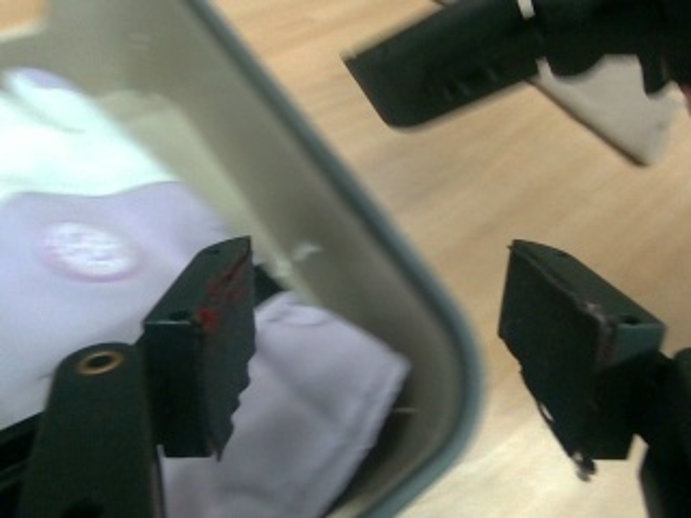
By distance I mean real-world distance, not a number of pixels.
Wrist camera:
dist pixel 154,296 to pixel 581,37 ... 0.14 m
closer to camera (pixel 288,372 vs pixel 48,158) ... Pixel 288,372
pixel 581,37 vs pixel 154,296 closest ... Pixel 581,37
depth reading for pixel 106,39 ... 0.25 m
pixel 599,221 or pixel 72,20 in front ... Pixel 72,20
